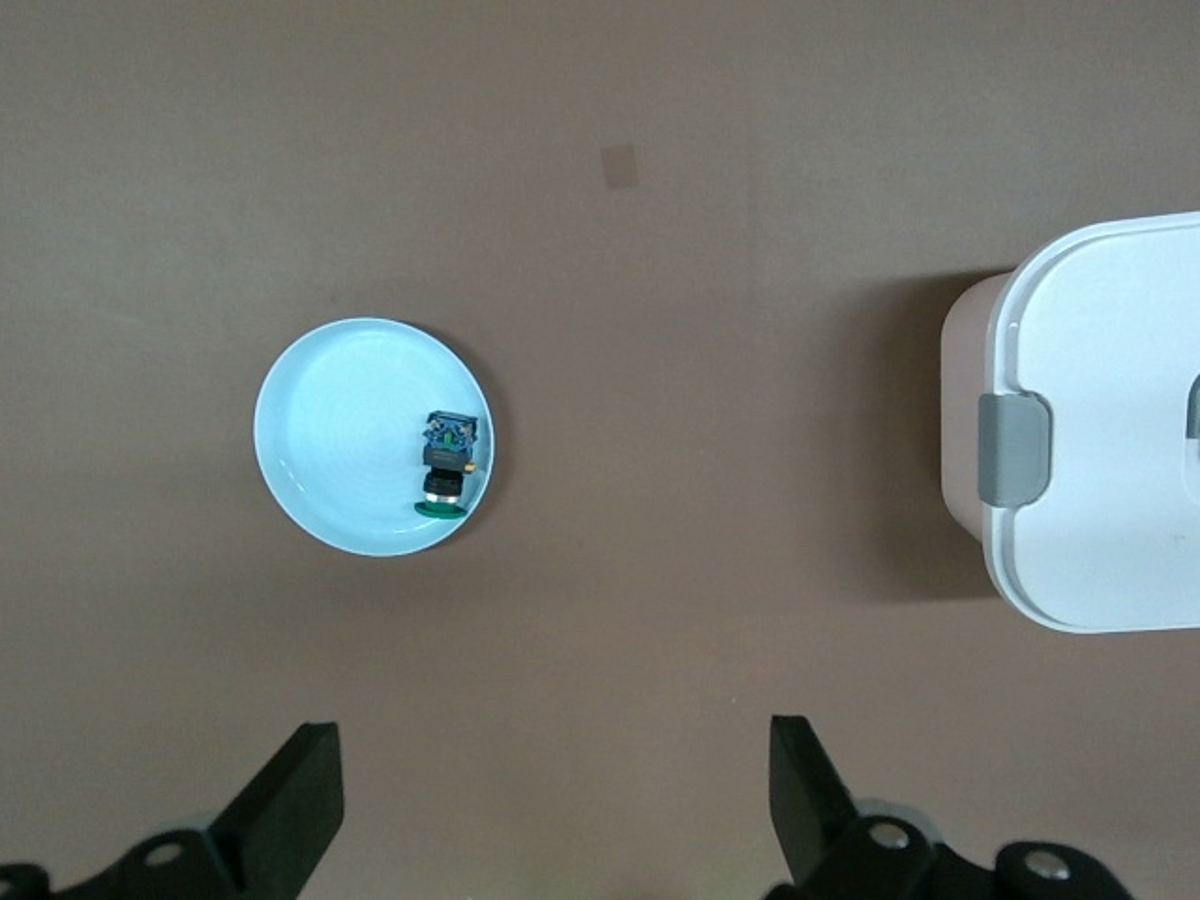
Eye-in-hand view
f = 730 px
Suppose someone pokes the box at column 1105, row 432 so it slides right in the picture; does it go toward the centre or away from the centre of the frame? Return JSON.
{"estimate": "away from the centre"}
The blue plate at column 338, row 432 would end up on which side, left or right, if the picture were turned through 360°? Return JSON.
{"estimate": "left"}
